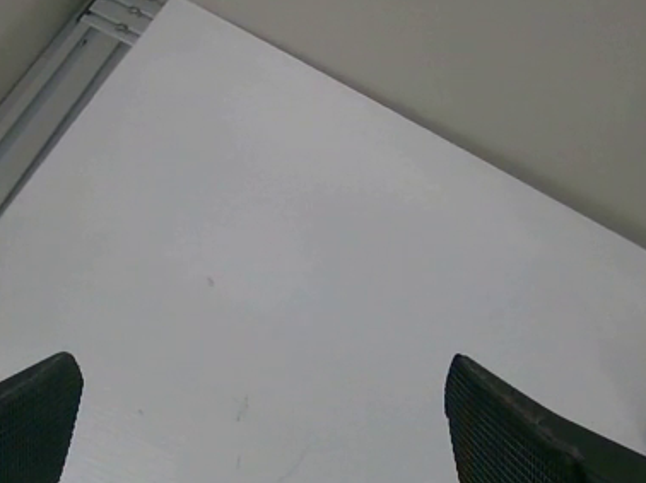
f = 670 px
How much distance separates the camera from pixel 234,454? 17.3 in.
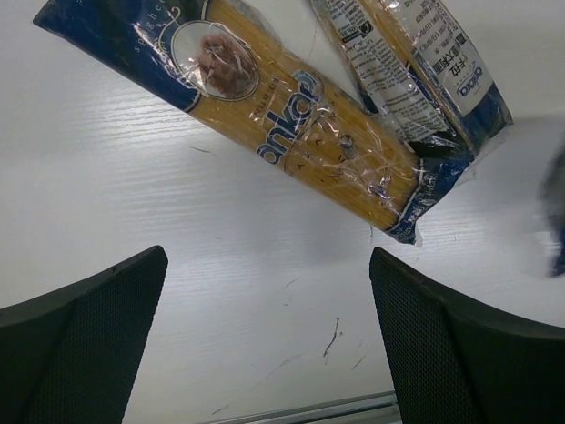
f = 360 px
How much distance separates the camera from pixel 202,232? 10.8 in.
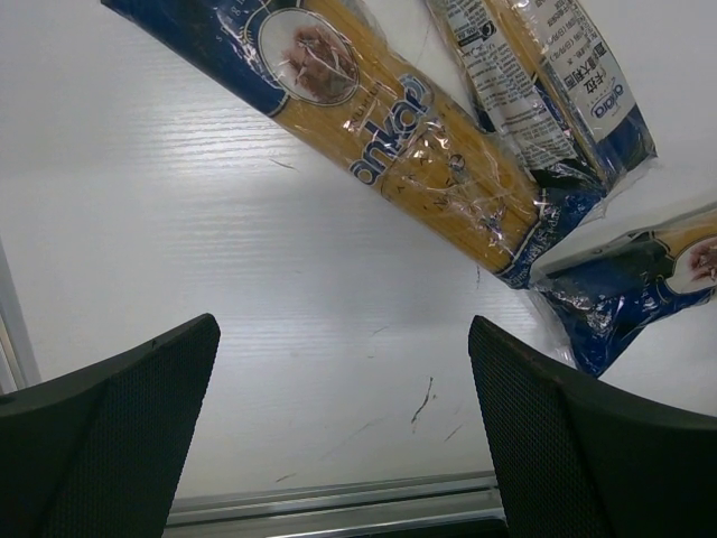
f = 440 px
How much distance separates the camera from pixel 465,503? 14.1 in.
